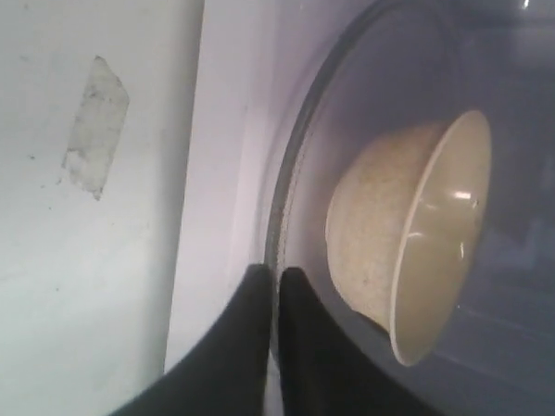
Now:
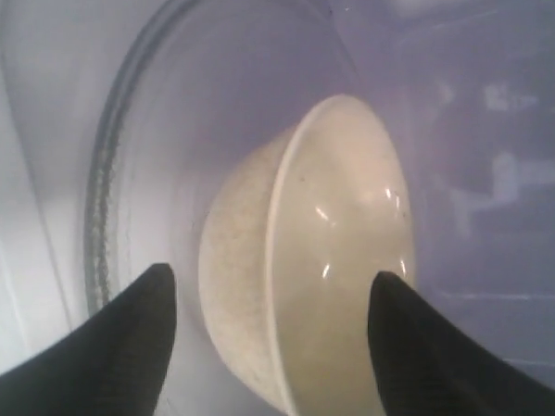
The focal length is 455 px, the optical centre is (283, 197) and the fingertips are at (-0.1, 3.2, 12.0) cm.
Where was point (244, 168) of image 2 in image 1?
[394, 138]
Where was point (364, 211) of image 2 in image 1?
[450, 205]
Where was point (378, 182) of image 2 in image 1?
[466, 187]
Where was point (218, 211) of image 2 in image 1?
[369, 162]
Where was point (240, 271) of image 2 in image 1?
[383, 204]
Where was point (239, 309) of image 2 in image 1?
[373, 230]
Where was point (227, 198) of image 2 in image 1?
[381, 154]
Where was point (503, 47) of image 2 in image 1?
out of view
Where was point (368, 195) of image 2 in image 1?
[456, 194]
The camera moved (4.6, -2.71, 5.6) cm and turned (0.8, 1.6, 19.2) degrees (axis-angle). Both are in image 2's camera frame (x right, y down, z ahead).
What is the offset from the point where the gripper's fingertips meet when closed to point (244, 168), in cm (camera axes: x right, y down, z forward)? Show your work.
Same point in image 1: (394, 138)
Lens distortion: small
Without the rotation = (394, 138) rotated by (-0.8, -1.6, -19.2) degrees = (356, 114)
Disparity in x = 356 − 244 = 112 px
Pixels from centre = 356 − 283 = 73 px
Depth = (focal length × move right − pixels from centre × move ahead) / disparity = (455 × 4.6 − 73 × 5.6) / 112 = (2093 − 408.8) / 112 = 1684.2 / 112 = 15.0 cm
Right of the camera = (x − centre x) × depth / focal length = (244 − 283) × 15.0 / 455 = -1.3 cm
Down from the camera = (y − centre y) × depth / focal length = (168 − 197) × 15.0 / 455 = -1.0 cm
From the fingertips = (right, down, depth) − fingertips = (-1.3, -1.0, 15.0) − (-0.1, 3.2, 12.0) = (-1.2, -4.2, 3.0) cm
Between the fingers? no
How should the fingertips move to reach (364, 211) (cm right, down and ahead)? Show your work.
Same point in image 1: (450, 205)
Lens distortion: small
Without the rotation = (450, 205) rotated by (-0.8, -1.6, -19.2) degrees = (430, 158)
Disparity in x = 430 − 364 = 66 px
Pixels from centre = 430 − 283 = 147 px
Depth = (focal length × move right − pixels from centre × move ahead) / disparity = (455 × 4.6 − 147 × 5.6) / 66 = (2093 − 823.2) / 66 = 1269.8 / 66 = 19.2 cm
Right of the camera = (x − centre x) × depth / focal length = (364 − 283) × 19.2 / 455 = 3.4 cm
Down from the camera = (y − centre y) × depth / focal length = (211 − 197) × 19.2 / 455 = 0.6 cm
From the fingertips = (right, down, depth) − fingertips = (3.4, 0.6, 19.2) − (-0.1, 3.2, 12.0) = (3.5, -2.6, 7.2) cm
Between the fingers? no
